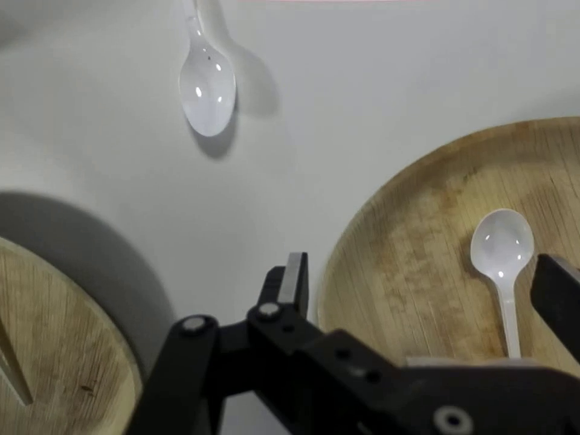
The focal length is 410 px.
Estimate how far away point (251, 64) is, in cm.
25.3
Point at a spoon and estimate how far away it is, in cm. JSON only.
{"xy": [207, 77], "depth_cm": 25.6}
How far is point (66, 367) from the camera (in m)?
0.342
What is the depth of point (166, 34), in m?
0.253
